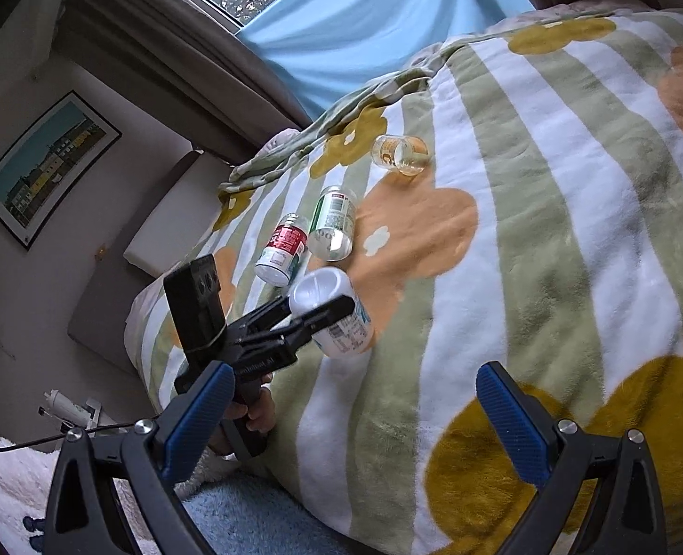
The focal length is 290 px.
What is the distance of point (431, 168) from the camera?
35.7 cm

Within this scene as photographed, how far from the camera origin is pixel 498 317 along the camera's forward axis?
190 mm

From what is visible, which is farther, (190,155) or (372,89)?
(190,155)

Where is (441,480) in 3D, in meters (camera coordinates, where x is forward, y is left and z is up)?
(0.157, -0.069, -0.142)

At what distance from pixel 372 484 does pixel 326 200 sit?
0.35m

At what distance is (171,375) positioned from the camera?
0.57 metres

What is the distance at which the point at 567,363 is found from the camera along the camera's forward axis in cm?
13.5

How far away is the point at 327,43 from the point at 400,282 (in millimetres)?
1117

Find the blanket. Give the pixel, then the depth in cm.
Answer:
(564,195), 19.1 cm

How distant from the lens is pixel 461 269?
0.24 m

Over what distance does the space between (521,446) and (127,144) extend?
1641mm

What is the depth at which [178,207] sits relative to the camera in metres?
1.07

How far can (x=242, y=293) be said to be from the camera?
22.54 inches

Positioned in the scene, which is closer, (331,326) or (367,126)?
(331,326)

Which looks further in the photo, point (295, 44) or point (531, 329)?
point (295, 44)

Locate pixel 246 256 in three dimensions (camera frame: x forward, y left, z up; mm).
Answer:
(666, 226, 51)

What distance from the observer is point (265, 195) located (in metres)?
0.81

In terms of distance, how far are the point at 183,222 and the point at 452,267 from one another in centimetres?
114.8
